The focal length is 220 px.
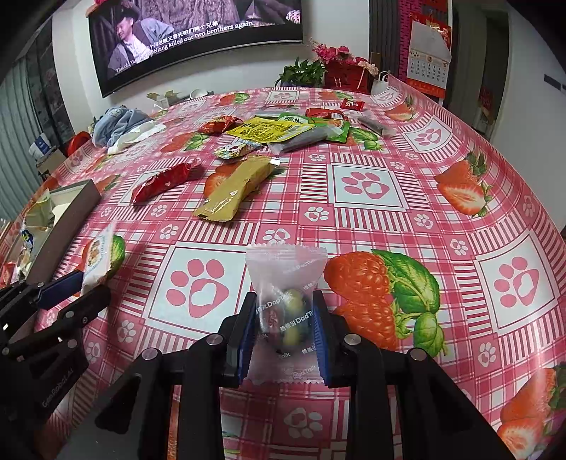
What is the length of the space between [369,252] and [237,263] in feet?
0.31

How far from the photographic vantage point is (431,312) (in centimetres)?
11.4

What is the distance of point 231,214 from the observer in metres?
0.17

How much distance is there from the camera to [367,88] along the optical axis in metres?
1.11

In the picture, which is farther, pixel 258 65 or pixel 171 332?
pixel 258 65

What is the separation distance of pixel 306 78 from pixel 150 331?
1.39 meters

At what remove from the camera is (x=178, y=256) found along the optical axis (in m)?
0.15

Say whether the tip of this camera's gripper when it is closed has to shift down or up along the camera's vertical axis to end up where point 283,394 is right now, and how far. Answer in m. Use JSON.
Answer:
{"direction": "down", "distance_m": 0.043}

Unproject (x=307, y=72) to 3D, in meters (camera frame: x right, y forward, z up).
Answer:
(0.130, 1.014, 1.020)

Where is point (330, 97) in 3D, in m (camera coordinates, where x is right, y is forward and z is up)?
(0.105, 0.416, 0.333)

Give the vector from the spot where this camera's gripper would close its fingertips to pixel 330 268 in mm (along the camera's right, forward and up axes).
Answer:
(28, 12, 19)

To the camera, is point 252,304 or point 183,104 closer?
point 252,304

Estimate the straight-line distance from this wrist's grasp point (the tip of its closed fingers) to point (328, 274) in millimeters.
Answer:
33

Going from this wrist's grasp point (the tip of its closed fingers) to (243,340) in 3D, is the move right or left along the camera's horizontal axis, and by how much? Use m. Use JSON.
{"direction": "left", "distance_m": 0.017}

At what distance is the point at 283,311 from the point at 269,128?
0.27 metres

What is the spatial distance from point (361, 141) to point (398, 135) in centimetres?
7.7

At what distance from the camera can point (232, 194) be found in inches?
7.08

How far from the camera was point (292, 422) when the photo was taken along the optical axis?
84 mm

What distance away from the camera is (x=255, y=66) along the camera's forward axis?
1.17 metres

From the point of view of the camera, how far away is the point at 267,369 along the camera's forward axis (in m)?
0.10

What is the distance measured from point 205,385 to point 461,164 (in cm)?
30.2

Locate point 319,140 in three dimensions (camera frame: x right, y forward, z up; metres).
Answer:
(0.044, 0.254, 0.129)

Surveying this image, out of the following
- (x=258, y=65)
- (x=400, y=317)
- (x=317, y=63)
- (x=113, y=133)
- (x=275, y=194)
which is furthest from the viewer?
(x=258, y=65)

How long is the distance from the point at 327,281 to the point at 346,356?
68 mm

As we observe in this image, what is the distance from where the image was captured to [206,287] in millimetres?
137

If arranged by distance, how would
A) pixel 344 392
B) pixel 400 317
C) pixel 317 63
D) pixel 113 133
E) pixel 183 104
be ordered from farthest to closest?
pixel 317 63 > pixel 183 104 > pixel 113 133 > pixel 400 317 > pixel 344 392

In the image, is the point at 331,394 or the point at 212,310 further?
the point at 212,310
